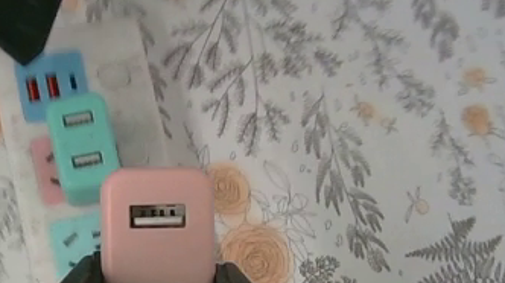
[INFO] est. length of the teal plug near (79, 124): 46 millimetres
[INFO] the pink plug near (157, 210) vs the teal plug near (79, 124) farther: the teal plug
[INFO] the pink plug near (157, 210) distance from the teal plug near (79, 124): 128 millimetres
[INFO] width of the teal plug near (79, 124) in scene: 26 millimetres
